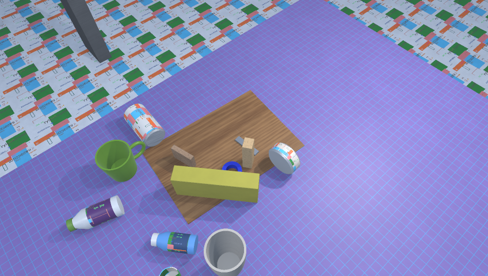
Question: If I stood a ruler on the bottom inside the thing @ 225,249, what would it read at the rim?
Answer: 132 mm

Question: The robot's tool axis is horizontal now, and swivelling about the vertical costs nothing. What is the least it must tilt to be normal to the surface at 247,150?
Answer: 2°

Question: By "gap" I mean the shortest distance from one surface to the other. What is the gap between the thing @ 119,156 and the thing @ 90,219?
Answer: 48 mm

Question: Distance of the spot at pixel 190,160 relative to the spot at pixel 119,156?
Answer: 207 mm

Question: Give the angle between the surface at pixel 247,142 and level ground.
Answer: 0°

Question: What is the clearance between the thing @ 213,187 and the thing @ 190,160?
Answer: 38 mm

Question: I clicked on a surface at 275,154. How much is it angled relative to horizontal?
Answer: 89°

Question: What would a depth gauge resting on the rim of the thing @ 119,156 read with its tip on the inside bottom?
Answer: 77 mm

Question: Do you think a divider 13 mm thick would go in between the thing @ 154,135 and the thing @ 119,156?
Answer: No

